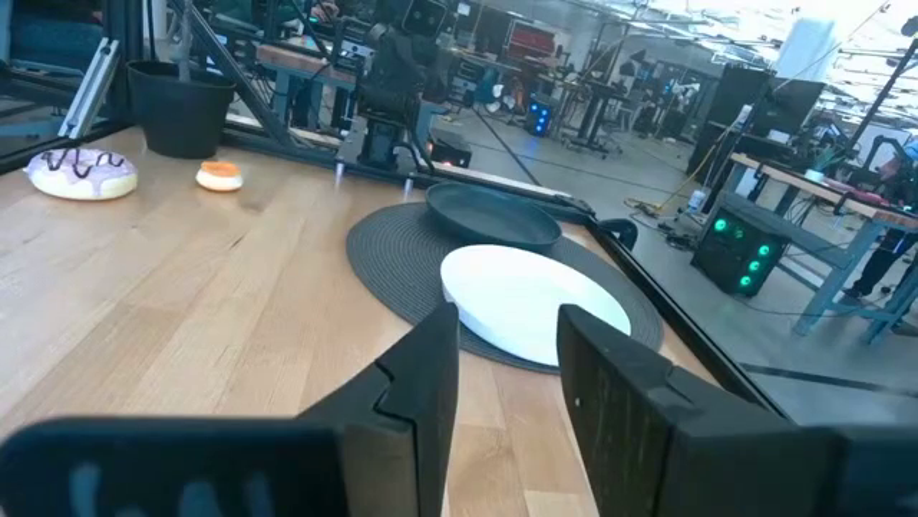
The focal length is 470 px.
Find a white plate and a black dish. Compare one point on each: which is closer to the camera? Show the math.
White plate: pixel (508, 286), depth ≈ 50.3 cm
Black dish: pixel (485, 216), depth ≈ 68.0 cm
Depths: 50.3 < 68.0
Closer: white plate
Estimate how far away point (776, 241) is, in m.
3.294
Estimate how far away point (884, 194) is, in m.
3.136
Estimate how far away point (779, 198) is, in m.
3.879
